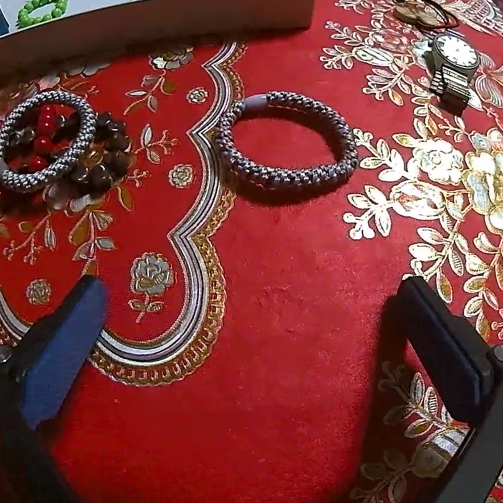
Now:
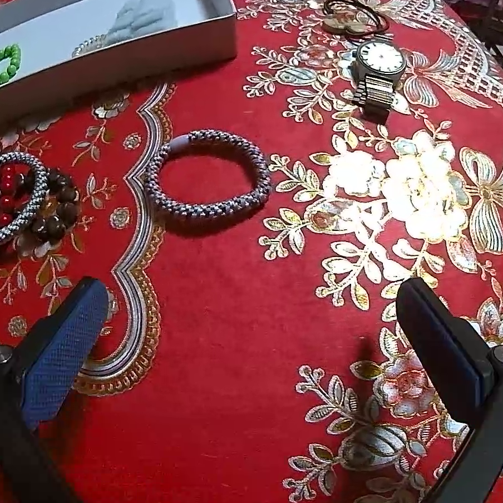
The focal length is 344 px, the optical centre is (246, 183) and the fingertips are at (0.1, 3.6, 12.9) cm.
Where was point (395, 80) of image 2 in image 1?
[470, 76]
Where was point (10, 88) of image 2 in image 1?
[56, 26]
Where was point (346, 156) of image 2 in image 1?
[428, 141]
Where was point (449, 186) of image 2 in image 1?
out of view
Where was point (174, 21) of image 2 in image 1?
out of view
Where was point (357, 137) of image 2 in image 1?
[437, 124]
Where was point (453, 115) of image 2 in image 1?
out of view
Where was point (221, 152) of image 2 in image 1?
[301, 119]
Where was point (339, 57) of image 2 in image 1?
[412, 44]
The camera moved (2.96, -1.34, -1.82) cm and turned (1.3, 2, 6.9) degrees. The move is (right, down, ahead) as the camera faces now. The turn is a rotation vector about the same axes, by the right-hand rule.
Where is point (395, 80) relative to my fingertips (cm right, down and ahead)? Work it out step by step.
Match in image 1: (470, 76)
Lens distortion: too large to triangulate
Depth ≈ 20.1 cm
Right of the camera ≈ 9.7 cm
Down from the camera ≈ -6.6 cm
Offset = (right, down, depth) − fingertips = (9.7, -6.6, 20.1) − (0.1, 3.6, 12.9) = (9.6, -10.2, 7.2) cm
Would closing now pinch that exact spot? no
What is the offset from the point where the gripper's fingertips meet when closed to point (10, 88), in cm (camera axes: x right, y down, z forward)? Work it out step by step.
Match in image 1: (56, 26)
Lens distortion: too large to triangulate
Depth ≈ 18.9 cm
Right of the camera ≈ -16.2 cm
Down from the camera ≈ -6.5 cm
Offset = (right, down, depth) − fingertips = (-16.2, -6.5, 18.9) − (0.1, 3.6, 12.9) = (-16.3, -10.1, 6.0) cm
Would closing now pinch that exact spot? no
